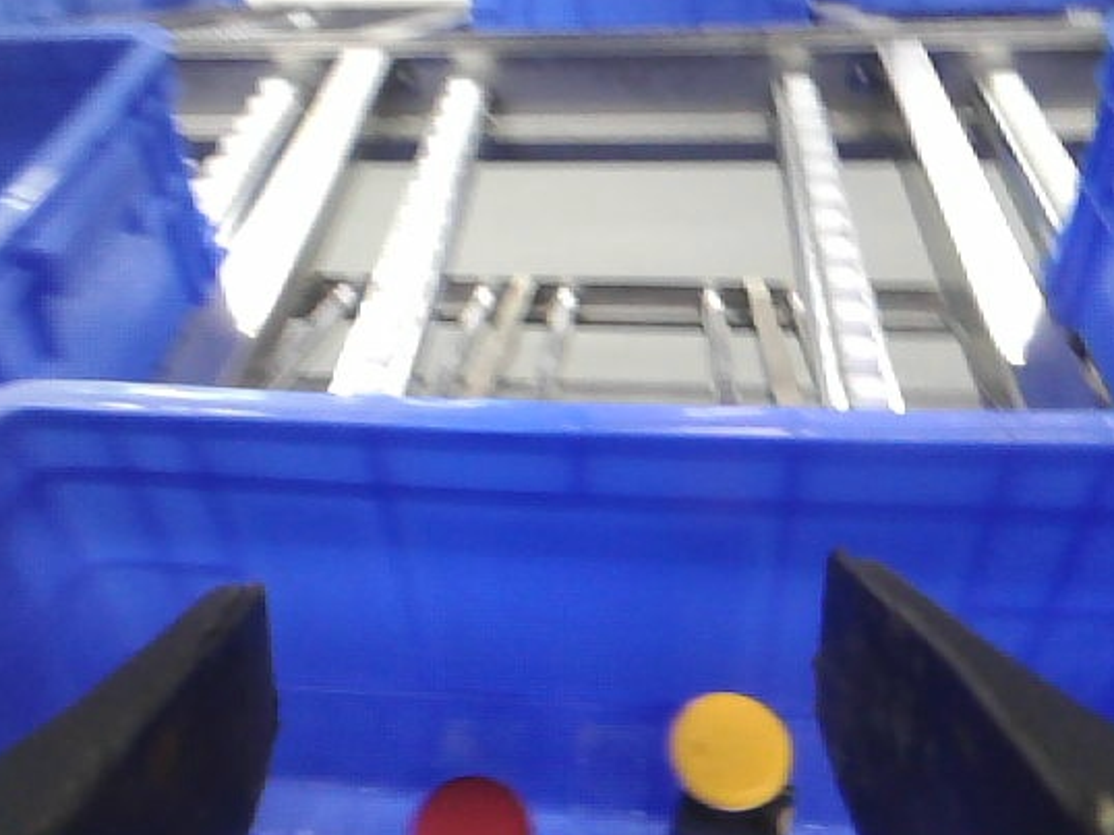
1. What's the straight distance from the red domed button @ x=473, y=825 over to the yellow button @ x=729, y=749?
Around 8.6 cm.
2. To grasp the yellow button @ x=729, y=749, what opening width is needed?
That'd be about 3.9 cm.
